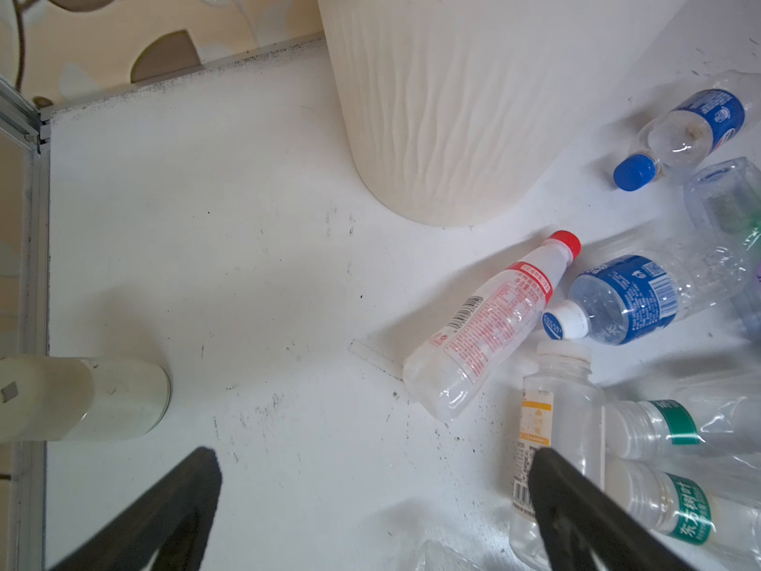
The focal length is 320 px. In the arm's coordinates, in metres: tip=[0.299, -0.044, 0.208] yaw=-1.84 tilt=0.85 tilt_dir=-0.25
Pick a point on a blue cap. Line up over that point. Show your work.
Blue cap: pixel (635, 173)
Spot straight below the gripper: (379, 440)
Offset right in the image ≈ 0.255 m
Offset up in the image ≈ 0.222 m
Image right, in the arm's axes = (cos(yaw), sin(yaw)) = (cos(-1.84), sin(-1.84)) = (-0.266, -0.964)
Image up, in the arm's axes = (-sin(yaw), cos(yaw)) = (0.964, -0.266)
Move = offset right × image right + offset up × image up = 0.255 × (-0.266, -0.964) + 0.222 × (0.964, -0.266) = (0.146, -0.305) m
Goal = tip + move = (0.299, -0.044) + (0.146, -0.305) = (0.445, -0.349) m
Length of the move = √(0.146² + (-0.305)²) = 0.338 m
Lined up before moving (within 0.02 m)? 0.338 ≥ 0.02, so no
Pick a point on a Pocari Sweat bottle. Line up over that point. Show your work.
Pocari Sweat bottle: pixel (682, 135)
Spot straight below the gripper: (379, 440)
Offset right in the image ≈ 0.293 m
Offset up in the image ≈ 0.246 m
Image right, in the arm's axes = (cos(yaw), sin(yaw)) = (cos(-1.84), sin(-1.84)) = (-0.266, -0.964)
Image up, in the arm's axes = (-sin(yaw), cos(yaw)) = (0.964, -0.266)
Move = offset right × image right + offset up × image up = 0.293 × (-0.266, -0.964) + 0.246 × (0.964, -0.266) = (0.159, -0.348) m
Goal = tip + move = (0.299, -0.044) + (0.159, -0.348) = (0.458, -0.392) m
Length of the move = √(0.159² + (-0.348)²) = 0.383 m
Lined up before moving (within 0.02 m)? 0.383 ≥ 0.02, so no
